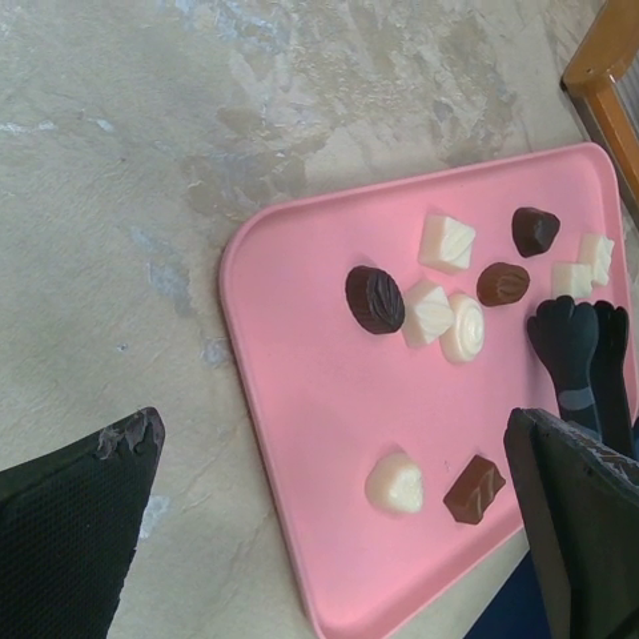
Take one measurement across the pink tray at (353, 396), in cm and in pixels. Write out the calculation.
Actual size ≈ 21.8 cm
Edges: (407, 180), (482, 556)
Apparent size = √((482 - 407)² + (556 - 180)²) = 383 px
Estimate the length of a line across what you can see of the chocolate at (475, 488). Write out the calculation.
Actual size ≈ 3.9 cm
Edges: (455, 519), (493, 463)
Apparent size = √((493 - 455)² + (519 - 463)²) = 68 px
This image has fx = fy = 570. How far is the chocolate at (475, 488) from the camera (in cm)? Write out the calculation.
Depth = focal length · actual size / apparent size = 570 · 3.9 / 68 = 32.7 cm
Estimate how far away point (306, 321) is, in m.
0.263
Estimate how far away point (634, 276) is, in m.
0.453
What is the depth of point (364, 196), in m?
0.277
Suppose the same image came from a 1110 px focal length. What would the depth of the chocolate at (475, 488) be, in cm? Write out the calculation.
Depth = focal length · actual size / apparent size = 1110 · 3.9 / 68 = 63.7 cm
